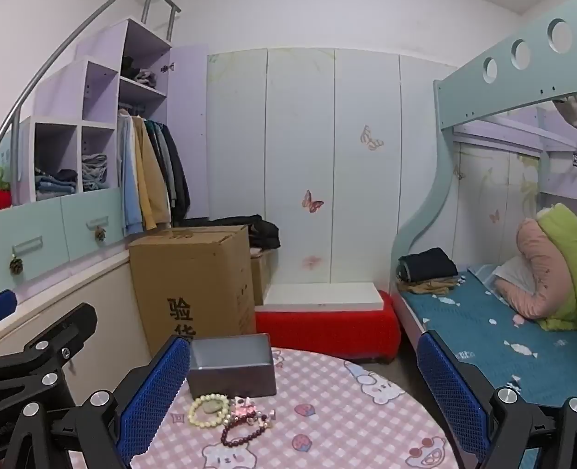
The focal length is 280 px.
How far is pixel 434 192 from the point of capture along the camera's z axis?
1573 millimetres

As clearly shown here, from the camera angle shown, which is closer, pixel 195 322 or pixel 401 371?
pixel 195 322

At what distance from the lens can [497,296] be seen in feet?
4.197

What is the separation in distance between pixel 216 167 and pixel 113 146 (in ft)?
2.268

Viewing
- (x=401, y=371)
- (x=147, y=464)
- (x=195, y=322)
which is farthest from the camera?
(x=401, y=371)

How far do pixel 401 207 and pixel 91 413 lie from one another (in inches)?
69.38

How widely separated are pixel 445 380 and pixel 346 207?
1641 mm

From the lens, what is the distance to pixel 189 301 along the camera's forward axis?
3.483 ft

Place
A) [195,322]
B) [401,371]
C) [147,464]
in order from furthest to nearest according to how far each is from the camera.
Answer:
1. [401,371]
2. [195,322]
3. [147,464]

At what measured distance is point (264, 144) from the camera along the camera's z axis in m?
1.646

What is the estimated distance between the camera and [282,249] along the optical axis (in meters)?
1.762

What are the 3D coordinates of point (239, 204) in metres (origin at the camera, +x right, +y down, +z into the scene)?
(-0.300, -0.187, 1.726)

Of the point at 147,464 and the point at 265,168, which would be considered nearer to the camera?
the point at 147,464

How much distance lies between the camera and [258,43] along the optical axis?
1.520m

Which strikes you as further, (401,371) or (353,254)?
(353,254)

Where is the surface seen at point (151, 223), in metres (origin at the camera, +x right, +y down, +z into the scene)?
(-0.628, -0.062, 1.202)

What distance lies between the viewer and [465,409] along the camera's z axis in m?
0.060

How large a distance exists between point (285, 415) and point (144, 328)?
1.008 meters

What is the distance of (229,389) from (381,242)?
1.467 meters

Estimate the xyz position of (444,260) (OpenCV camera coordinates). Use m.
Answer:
(0.881, 0.131, 1.442)

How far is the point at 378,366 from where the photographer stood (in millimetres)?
1458

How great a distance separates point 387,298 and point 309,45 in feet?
5.440

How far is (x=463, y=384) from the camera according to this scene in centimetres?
6.7
